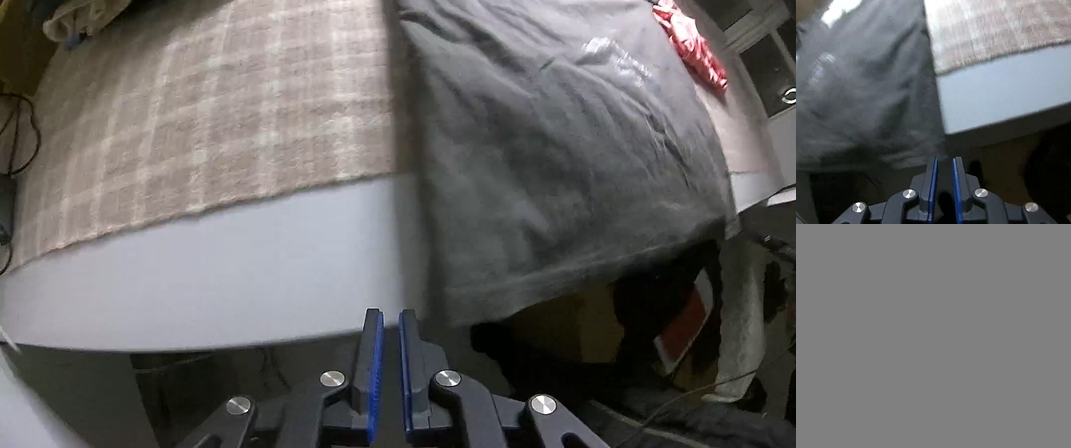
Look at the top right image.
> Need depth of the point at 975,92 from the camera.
About 0.173 meters.
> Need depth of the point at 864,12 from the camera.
About 0.318 meters.
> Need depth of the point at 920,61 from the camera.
About 0.210 meters.
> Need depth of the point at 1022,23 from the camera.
About 0.169 meters.
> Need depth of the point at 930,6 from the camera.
About 0.238 meters.
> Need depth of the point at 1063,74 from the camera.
About 0.136 meters.
